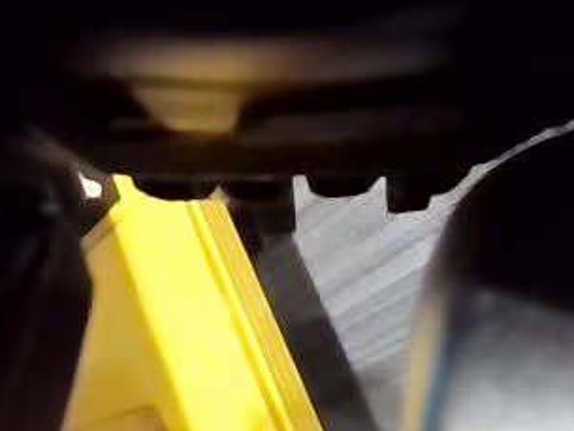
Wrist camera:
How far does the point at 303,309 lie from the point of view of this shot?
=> About 32.2 in.
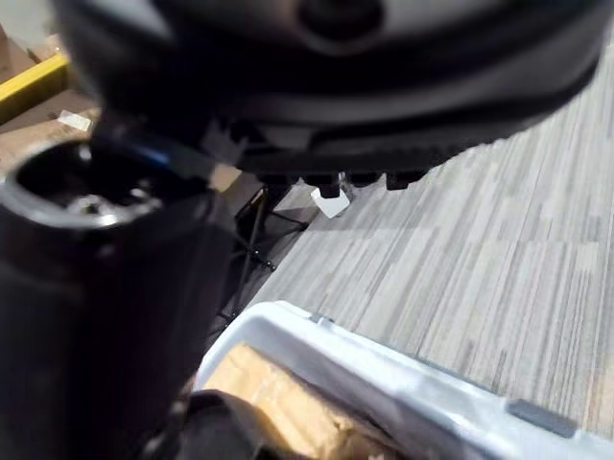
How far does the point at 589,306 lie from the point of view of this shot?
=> About 22.7 in.
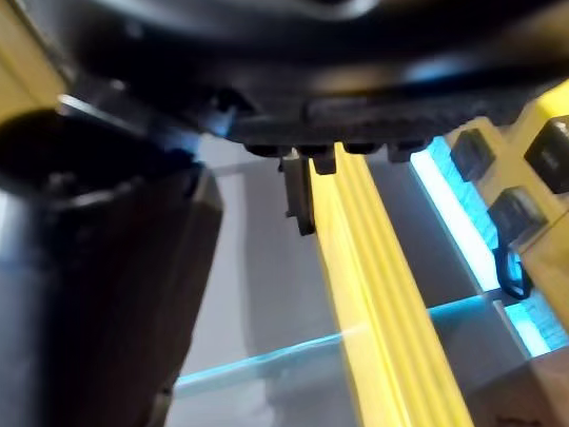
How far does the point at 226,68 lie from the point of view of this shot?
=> About 2.0 in.
